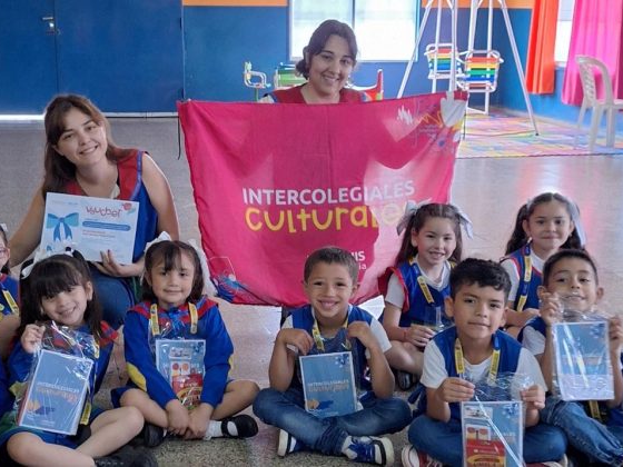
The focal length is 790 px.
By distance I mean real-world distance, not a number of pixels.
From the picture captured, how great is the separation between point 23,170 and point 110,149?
4.48 meters

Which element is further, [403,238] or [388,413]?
[403,238]

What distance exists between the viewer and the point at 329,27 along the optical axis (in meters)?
3.33

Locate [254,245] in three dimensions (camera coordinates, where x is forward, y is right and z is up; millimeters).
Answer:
(3287, -238, -49)

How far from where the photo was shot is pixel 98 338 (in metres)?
2.47

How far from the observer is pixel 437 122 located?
11.3 ft

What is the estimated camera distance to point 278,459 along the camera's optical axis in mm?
2421

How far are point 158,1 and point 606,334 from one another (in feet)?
32.5

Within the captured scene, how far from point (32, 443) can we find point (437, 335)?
46.0 inches

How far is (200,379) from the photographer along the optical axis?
8.43 ft

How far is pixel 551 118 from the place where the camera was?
429 inches

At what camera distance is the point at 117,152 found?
117 inches

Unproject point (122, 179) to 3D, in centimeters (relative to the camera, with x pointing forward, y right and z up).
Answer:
(295, -71, 20)

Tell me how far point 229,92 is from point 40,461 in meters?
9.81

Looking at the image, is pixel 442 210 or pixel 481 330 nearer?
pixel 481 330

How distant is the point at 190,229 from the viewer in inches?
198

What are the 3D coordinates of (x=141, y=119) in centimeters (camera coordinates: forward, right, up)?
(1114, -239, 161)

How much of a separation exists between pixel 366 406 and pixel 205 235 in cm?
108

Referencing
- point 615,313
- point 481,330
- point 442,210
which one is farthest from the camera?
point 615,313

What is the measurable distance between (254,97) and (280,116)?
27.9 feet

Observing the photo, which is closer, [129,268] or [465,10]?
[129,268]

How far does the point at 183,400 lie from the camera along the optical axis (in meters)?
2.54

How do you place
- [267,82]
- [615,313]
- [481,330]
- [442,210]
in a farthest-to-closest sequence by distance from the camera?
[267,82] > [615,313] > [442,210] > [481,330]
